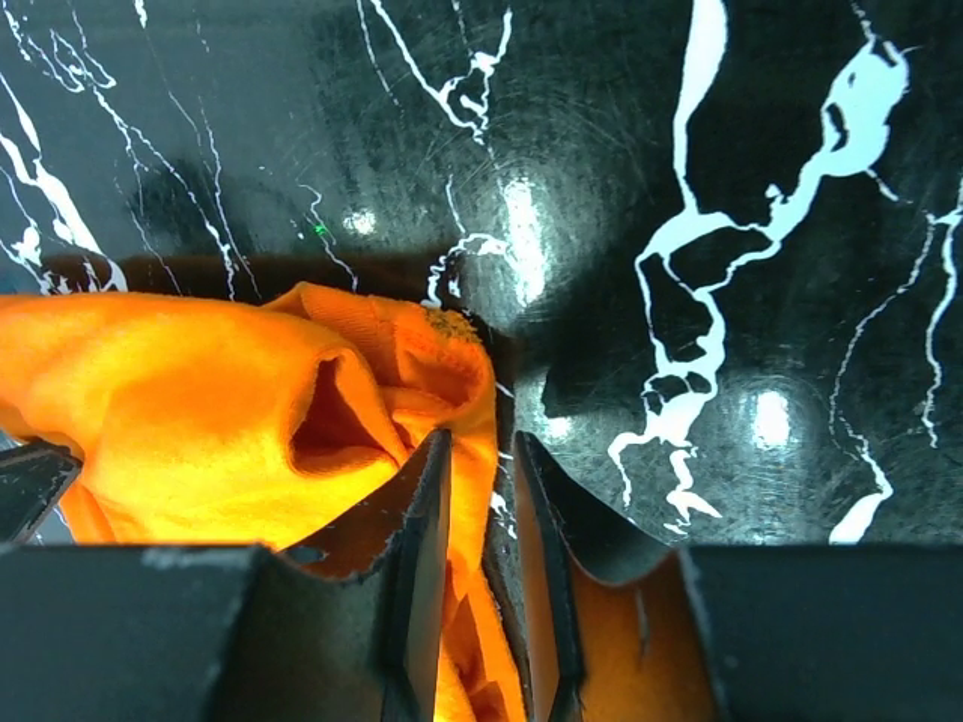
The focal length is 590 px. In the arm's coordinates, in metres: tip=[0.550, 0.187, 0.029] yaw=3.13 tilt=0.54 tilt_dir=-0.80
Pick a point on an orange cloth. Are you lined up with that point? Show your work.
Orange cloth: pixel (221, 421)
Spot straight below the gripper: (487, 434)
Gap right in the picture ~ -0.066 m
Gap up in the picture ~ 0.002 m
Picture right, in the arm's axes = (cos(yaw), sin(yaw)) = (cos(3.13), sin(3.13)) = (-1.000, 0.012)
Picture up, in the arm's axes = (-sin(yaw), cos(yaw)) = (-0.012, -1.000)
Move = gap right * picture right + gap up * picture up = -0.066 * (-1.000, 0.012) + 0.002 * (-0.012, -1.000) = (0.066, -0.003) m
Goal = tip + move = (0.550, 0.187) + (0.066, -0.003) = (0.616, 0.184) m
Length of the move = sqrt(0.066**2 + (-0.003)**2) = 0.066 m
Lined up (within 0.02 m)? 0.066 >= 0.02, so no
